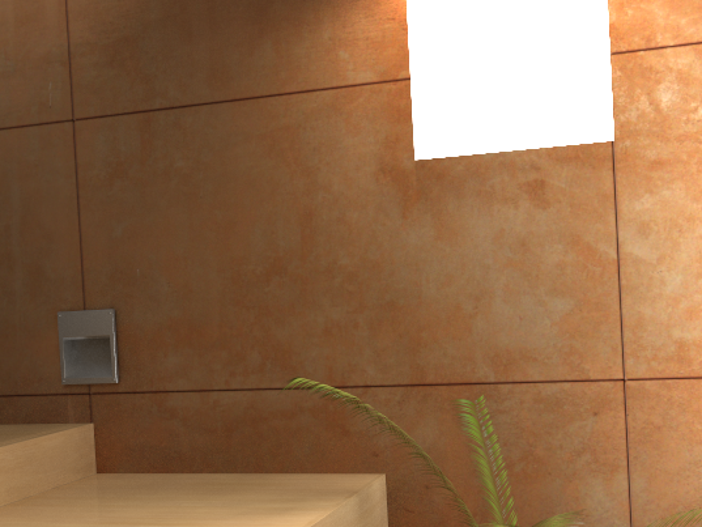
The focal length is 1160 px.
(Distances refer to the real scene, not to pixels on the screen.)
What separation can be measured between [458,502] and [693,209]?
1.13m

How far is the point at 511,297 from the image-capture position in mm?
3656

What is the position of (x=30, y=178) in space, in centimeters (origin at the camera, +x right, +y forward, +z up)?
(-115, 410, 31)

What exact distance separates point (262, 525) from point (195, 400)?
3.30ft

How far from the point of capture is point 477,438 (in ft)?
12.1

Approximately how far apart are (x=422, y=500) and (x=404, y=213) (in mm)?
917

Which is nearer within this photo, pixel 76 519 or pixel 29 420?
pixel 76 519

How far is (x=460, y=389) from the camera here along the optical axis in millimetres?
3695

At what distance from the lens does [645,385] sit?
3555 millimetres

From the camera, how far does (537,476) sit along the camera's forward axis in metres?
3.63

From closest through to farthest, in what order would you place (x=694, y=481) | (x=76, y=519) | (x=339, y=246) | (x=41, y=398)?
1. (x=76, y=519)
2. (x=694, y=481)
3. (x=339, y=246)
4. (x=41, y=398)

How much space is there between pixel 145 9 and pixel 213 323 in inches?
43.5

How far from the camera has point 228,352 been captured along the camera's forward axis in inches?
153

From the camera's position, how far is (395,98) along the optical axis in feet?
12.3

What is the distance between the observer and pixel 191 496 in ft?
11.4

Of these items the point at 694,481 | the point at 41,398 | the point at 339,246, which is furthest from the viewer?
the point at 41,398

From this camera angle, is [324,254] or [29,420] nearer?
[324,254]

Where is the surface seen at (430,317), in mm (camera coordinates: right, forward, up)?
(250, 3722, -171)

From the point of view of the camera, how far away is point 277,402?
3.85m

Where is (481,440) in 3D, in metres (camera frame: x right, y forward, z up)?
(0.39, 3.50, -0.53)

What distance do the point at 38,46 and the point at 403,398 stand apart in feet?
5.89

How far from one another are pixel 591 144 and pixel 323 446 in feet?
4.16

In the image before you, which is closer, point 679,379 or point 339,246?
point 679,379
